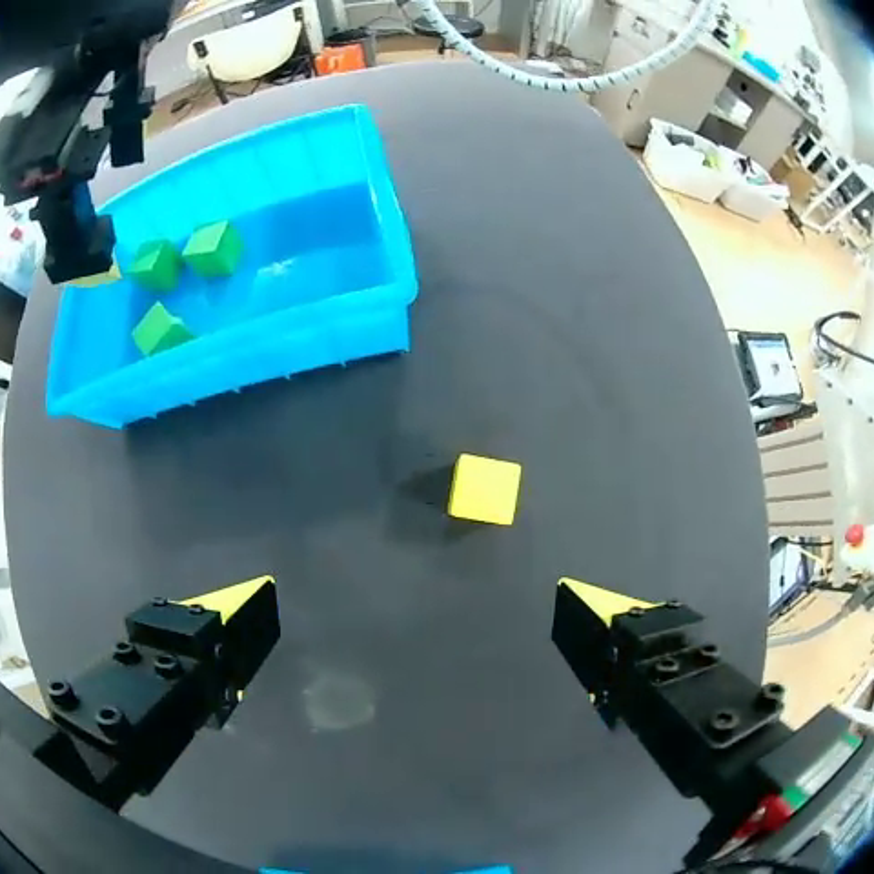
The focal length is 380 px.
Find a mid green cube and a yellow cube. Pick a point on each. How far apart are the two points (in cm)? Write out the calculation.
Mid green cube: at (155, 263), depth: about 20.2 cm
Yellow cube: at (483, 492), depth: about 17.8 cm
Gap in the image plane: about 26.2 cm
Depth gap = 20.2 - 17.8 = 2.4 cm
Total distance = sqrt(gap in the image plane^2 + depth gap^2) = sqrt(26.2^2 + 2.4^2) = 26.3 cm
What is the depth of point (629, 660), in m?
0.061
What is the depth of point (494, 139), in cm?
25.7
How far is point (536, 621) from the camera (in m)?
0.196
